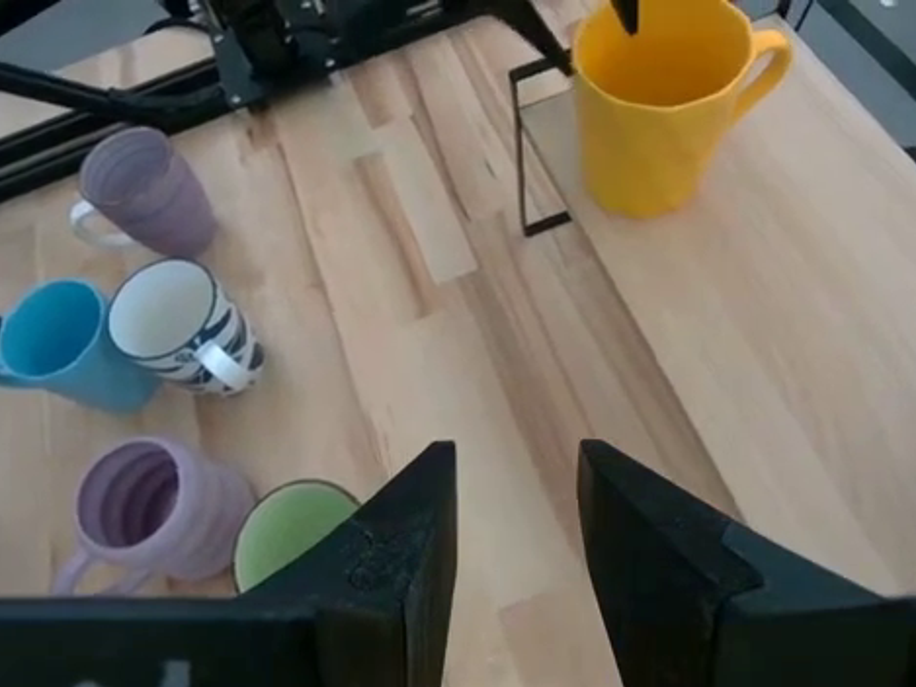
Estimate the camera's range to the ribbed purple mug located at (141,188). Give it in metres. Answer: Roughly 0.563 metres from the viewpoint.
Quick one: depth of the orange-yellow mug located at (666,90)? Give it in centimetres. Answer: 37.2 centimetres.
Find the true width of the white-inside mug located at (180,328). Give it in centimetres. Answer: Close to 7.5 centimetres.
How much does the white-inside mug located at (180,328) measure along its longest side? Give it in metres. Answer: Approximately 0.115 metres.
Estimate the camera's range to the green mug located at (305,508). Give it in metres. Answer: It's about 0.409 metres away.
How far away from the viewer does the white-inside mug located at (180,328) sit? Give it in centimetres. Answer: The depth is 45.3 centimetres.
